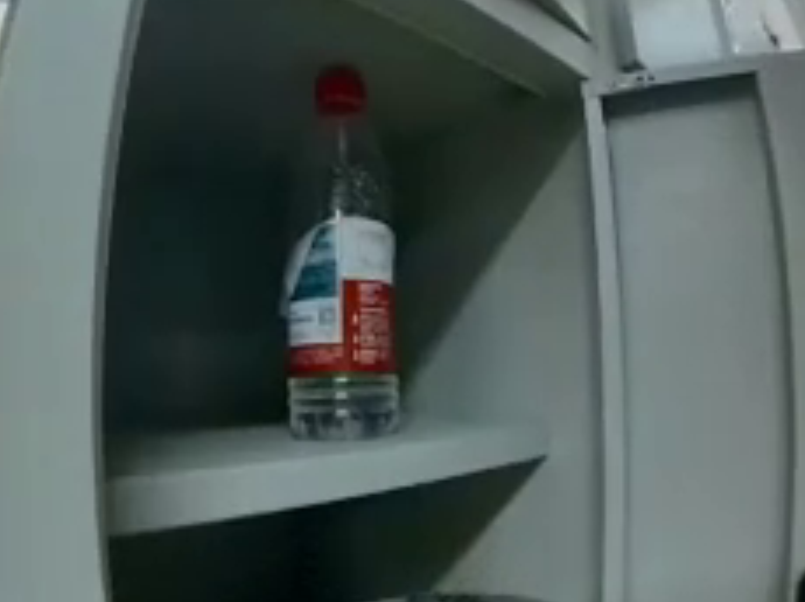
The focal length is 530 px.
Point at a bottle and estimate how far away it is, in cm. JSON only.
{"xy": [341, 323], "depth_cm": 27.0}
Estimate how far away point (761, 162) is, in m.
0.253
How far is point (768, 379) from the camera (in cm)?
25.0
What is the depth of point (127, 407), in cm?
45.8
